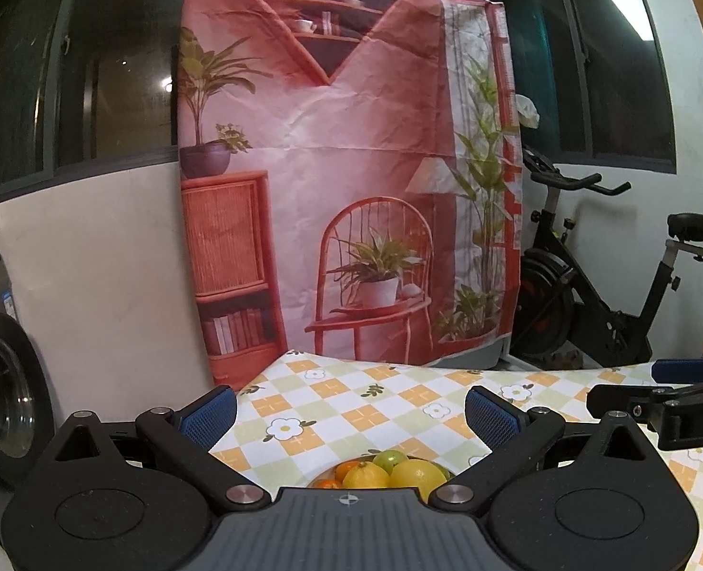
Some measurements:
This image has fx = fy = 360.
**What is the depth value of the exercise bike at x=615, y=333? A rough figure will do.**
Around 1.06 m.

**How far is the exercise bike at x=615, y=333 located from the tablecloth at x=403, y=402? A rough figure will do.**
Around 1.03 m.

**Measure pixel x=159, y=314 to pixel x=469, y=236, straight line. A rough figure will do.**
Around 1.10 m.

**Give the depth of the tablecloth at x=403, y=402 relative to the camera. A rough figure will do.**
Around 0.56 m.

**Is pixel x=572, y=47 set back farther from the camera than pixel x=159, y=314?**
Yes.

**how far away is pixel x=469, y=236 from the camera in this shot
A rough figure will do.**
Around 1.23 m.

